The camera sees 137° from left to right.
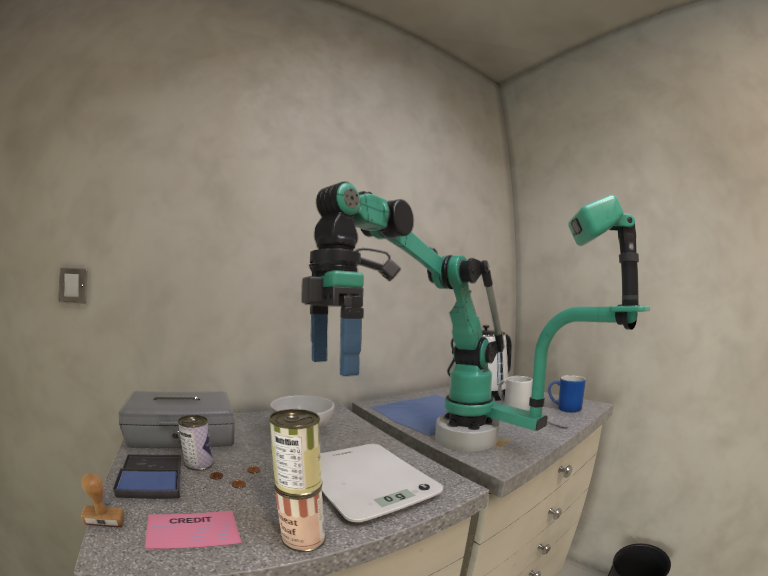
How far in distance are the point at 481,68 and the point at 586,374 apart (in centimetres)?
154.6

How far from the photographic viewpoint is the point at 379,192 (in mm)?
1033

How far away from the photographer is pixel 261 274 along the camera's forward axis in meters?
0.824

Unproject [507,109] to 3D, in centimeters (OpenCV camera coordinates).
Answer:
(65.6, -94.8, 144.0)

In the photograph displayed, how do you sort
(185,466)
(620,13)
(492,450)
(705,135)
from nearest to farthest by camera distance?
(185,466)
(492,450)
(705,135)
(620,13)

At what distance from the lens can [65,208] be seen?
0.521m

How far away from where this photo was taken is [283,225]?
2.821ft

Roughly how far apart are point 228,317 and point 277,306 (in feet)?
0.458

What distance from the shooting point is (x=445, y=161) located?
3.952 feet

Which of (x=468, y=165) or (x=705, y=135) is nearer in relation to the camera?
(x=705, y=135)

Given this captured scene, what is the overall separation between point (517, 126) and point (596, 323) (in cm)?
102.5

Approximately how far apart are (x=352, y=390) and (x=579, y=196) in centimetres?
116.4

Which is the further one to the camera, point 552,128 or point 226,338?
point 552,128

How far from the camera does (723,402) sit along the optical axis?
582 mm

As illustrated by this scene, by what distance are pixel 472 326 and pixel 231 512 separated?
0.535 metres

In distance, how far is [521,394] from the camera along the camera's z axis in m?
0.805

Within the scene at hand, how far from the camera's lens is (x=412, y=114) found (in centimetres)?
112.7

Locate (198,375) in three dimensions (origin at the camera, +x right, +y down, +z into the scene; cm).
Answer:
(-48.1, 22.7, 71.8)

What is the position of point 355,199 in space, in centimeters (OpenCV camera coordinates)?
(-3.2, -10.0, 35.4)

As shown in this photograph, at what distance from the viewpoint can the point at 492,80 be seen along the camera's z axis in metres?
1.442

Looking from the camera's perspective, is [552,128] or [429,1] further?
[552,128]

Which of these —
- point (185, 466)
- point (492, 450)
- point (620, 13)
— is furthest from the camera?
point (620, 13)

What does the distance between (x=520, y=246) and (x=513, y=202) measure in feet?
0.734
